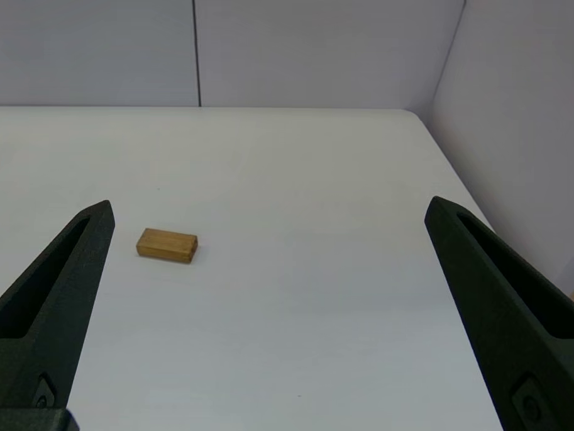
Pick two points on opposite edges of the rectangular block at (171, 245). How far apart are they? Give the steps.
Physical size ≈ 6.1 cm
Edges: (138, 241), (195, 249)
Apparent size = sqrt((195 - 138)^2 + (249 - 241)^2) = 58 px
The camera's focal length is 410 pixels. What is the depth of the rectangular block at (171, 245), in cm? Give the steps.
Distance = focal length * physical size / apparent size = 410 * 6.1 / 58 = 43.1 cm
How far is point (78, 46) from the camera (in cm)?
63.6
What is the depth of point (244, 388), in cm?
30.4
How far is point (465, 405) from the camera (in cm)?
29.0
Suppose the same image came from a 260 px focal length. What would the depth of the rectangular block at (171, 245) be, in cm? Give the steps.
Distance = focal length * physical size / apparent size = 260 * 6.1 / 58 = 27.3 cm
